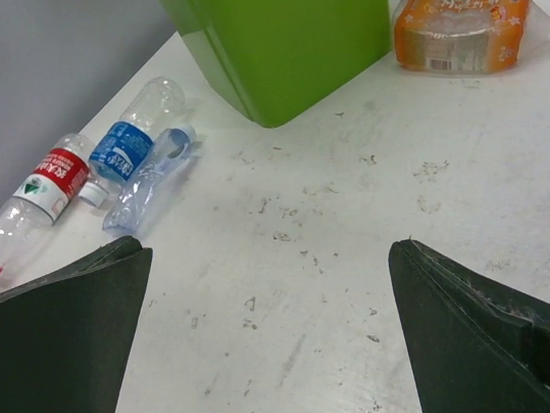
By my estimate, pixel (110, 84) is 835 mm from the camera.
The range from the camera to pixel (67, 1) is 731 mm.
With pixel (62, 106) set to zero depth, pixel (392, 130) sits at -245 mm.
